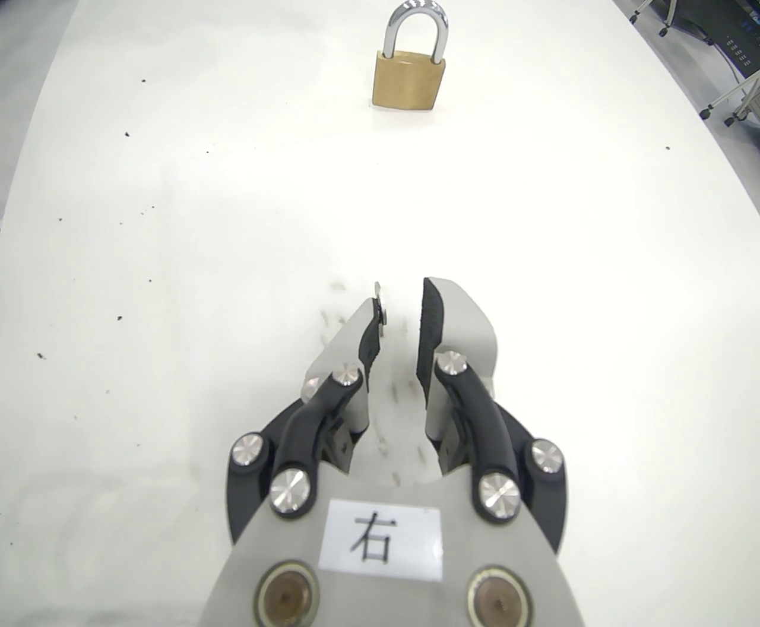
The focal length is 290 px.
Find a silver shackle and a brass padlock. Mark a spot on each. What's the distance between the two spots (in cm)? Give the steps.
Silver shackle: at (392, 29), depth ≈ 16.5 cm
Brass padlock: at (407, 79), depth ≈ 18.3 cm
Difference in the image plane ≈ 2.2 cm
Depth difference = 18.3 - 16.5 = 1.8 cm
Distance = √(difference in the image plane² + depth difference²) = √(2.2² + 1.8²) = 2.8 cm
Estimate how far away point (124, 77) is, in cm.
17.5
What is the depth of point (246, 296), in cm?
13.7
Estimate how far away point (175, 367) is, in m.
0.124
